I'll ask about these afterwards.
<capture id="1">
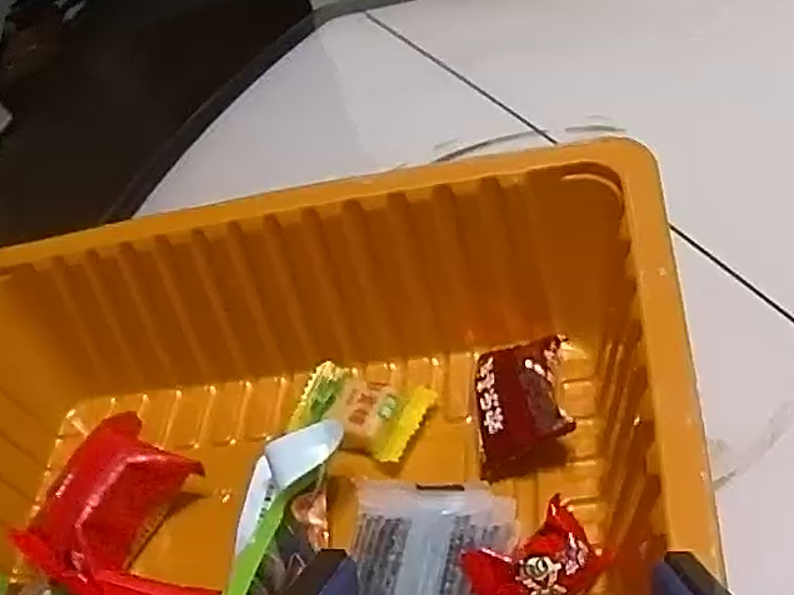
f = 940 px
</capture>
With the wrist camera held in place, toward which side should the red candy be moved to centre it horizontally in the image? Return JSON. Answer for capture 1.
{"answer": "left"}
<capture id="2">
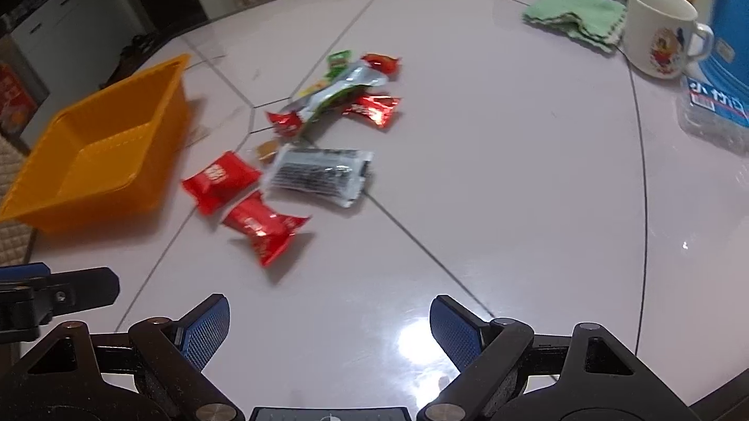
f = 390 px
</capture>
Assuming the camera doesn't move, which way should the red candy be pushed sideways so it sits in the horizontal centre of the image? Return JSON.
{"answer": "right"}
